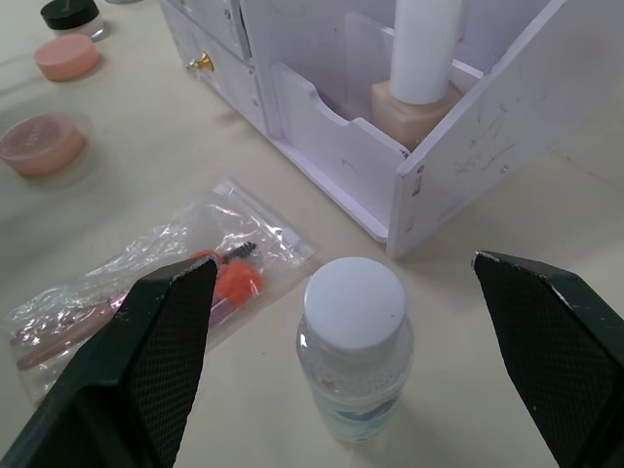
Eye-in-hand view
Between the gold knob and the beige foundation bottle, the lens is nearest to the beige foundation bottle.
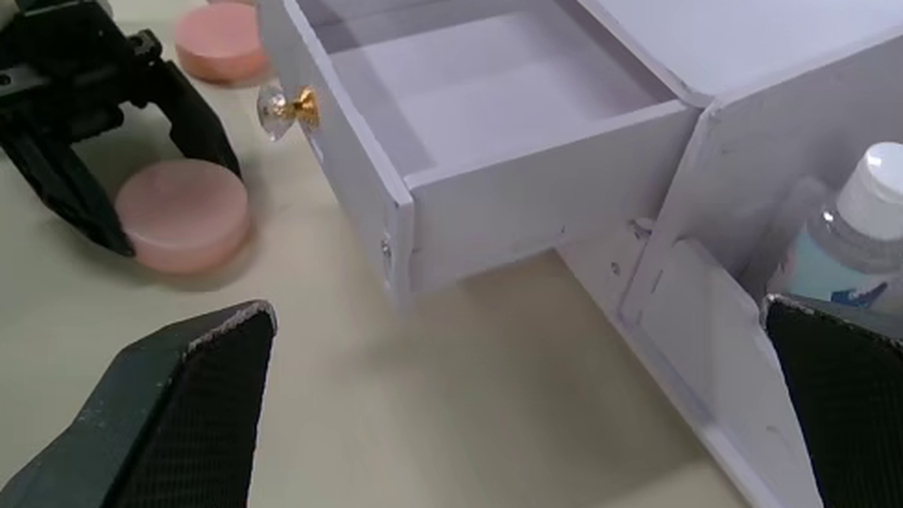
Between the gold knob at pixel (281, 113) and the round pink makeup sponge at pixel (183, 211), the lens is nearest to the gold knob.
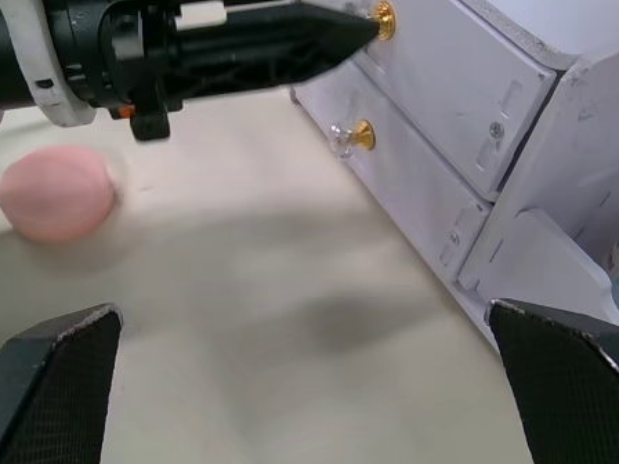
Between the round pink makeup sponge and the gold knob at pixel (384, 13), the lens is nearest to the gold knob.
